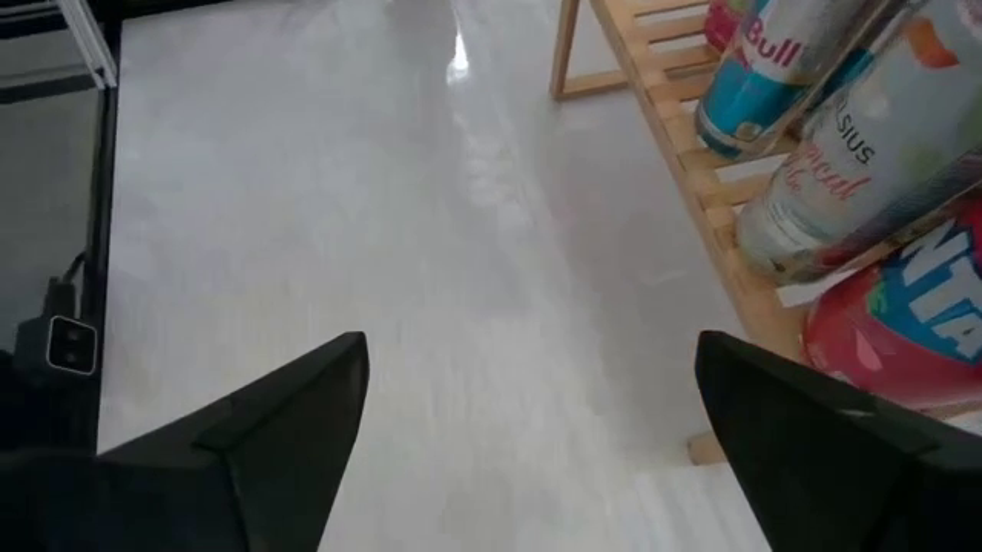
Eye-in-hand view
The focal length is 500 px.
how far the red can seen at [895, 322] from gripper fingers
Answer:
6.7 inches
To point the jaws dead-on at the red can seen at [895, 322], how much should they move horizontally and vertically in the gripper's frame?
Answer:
5.8 inches right, 1.2 inches down
